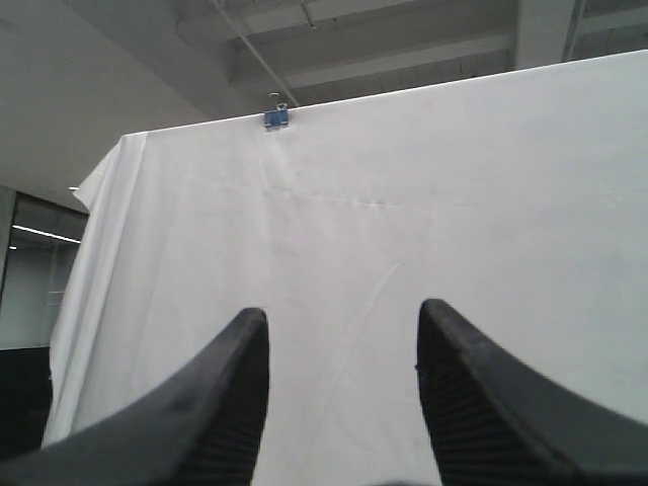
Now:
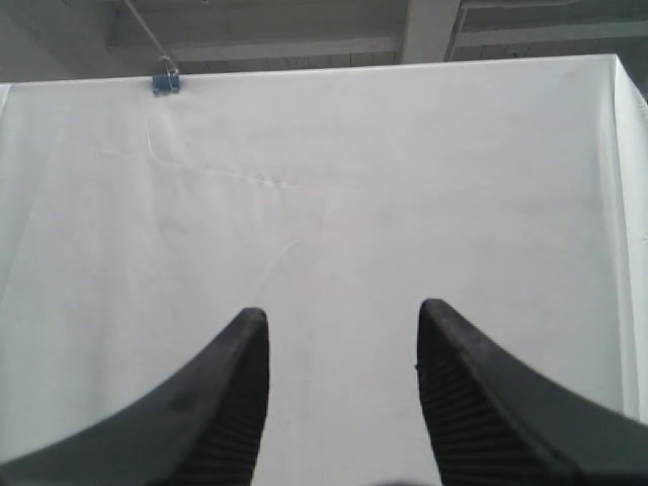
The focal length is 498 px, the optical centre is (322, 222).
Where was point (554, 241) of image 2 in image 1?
out of view
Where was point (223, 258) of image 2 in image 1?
[333, 280]
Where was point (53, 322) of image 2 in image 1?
[189, 342]
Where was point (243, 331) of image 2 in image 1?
on the gripper
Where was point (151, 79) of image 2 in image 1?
[263, 115]
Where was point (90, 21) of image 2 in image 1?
[214, 61]
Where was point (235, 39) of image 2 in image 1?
[343, 59]
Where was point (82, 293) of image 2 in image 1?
[212, 315]
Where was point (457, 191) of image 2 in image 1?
[575, 201]
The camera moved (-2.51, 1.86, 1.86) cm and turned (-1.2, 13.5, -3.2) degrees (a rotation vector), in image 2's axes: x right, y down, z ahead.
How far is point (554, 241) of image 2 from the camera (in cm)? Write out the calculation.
Same point in image 1: out of view, so can't triangulate
Estimated depth ≈ 82.3 cm
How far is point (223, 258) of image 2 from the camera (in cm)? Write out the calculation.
Same point in image 1: (333, 280)
Lens distortion: small
Without the rotation = (333, 280) rotated by (1.2, -13.5, 3.2) degrees = (211, 268)
Parallax in x = 211 − 223 = -12 px
Pixels from centre = 211 − 322 = -111 px
Depth = (focal length × move right − pixels from centre × move ahead) ÷ parallax = (498 × (-2.51) − (-111) × 1.86) ÷ (-12) = (-1249.98 − (-206.46)) ÷ (-12) = -1043.52 ÷ (-12) = 87.0 cm
